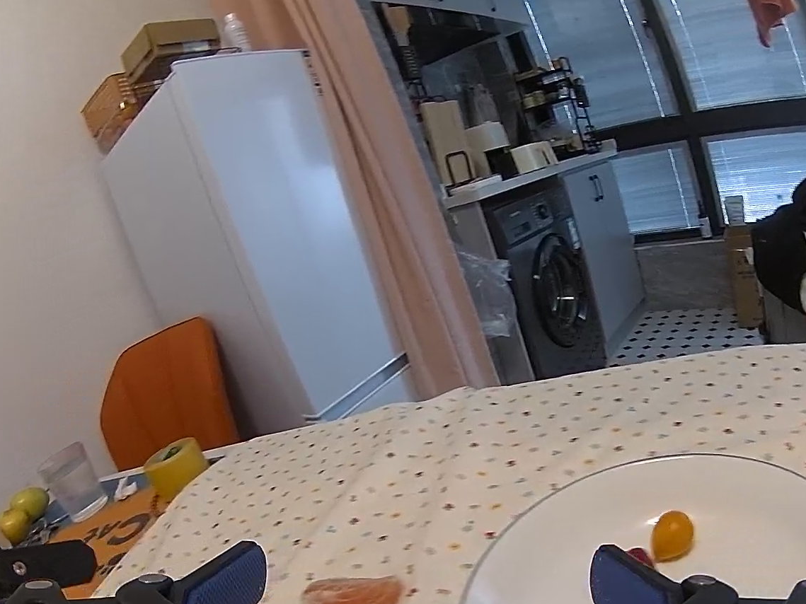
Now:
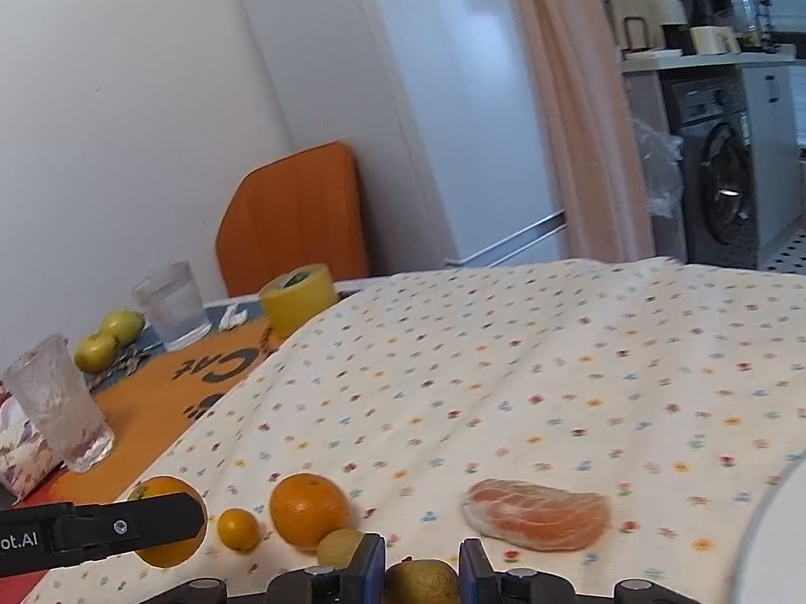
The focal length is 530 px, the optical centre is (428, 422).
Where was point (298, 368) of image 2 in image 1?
[181, 525]
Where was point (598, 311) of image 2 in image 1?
[401, 445]
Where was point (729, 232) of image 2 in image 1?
[572, 334]
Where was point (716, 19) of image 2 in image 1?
[539, 132]
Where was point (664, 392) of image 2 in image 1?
[443, 497]
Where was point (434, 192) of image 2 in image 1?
[285, 356]
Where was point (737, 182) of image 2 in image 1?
[572, 287]
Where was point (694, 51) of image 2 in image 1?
[515, 172]
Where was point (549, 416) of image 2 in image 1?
[363, 530]
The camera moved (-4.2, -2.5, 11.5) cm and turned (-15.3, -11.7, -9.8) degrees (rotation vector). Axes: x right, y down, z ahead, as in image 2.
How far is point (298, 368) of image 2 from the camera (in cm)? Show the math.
Match in image 1: (181, 525)
Lens distortion: too large to triangulate
Depth ≈ 42.8 cm
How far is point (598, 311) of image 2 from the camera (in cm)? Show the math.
Match in image 1: (401, 445)
Lens distortion: too large to triangulate
Depth ≈ 38.1 cm
